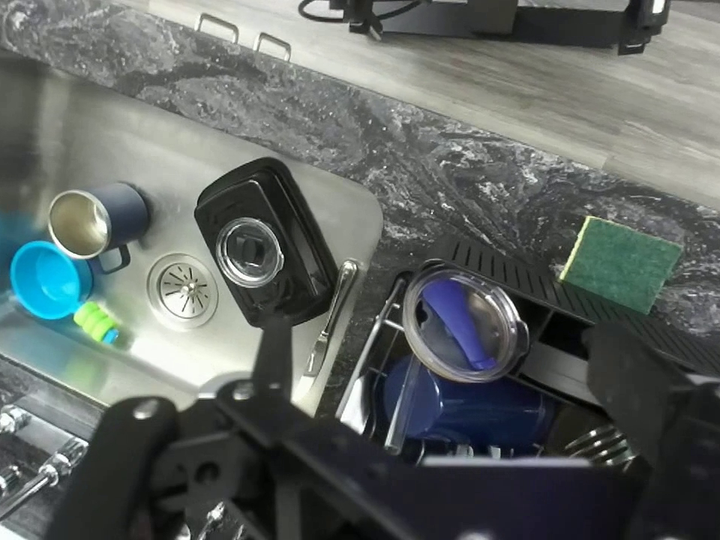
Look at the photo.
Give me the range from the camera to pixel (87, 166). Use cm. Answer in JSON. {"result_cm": 78.9}
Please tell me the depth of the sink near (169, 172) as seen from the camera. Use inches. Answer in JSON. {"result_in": 29.9}
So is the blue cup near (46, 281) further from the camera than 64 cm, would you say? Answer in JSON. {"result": true}
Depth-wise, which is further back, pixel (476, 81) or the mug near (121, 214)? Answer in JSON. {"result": "mug near (121, 214)"}
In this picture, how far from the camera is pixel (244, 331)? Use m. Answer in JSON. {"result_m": 0.791}
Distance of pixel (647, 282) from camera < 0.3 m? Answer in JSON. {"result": false}
